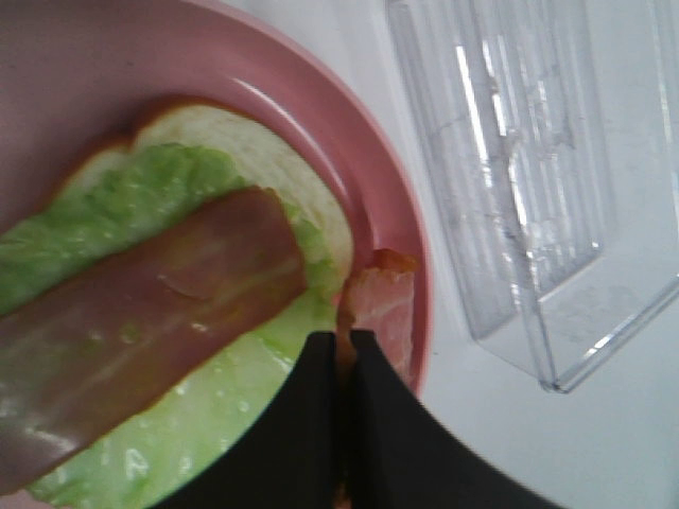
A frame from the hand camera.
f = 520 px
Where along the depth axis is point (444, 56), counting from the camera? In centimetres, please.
I'd say 24.2 cm.
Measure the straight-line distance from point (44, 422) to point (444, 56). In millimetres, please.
It's about 209 mm.
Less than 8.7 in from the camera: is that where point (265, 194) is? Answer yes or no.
Yes.
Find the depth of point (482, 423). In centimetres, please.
Around 28.6 cm.
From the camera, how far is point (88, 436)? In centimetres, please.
Around 14.9 cm.
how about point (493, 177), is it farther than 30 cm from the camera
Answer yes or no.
No.
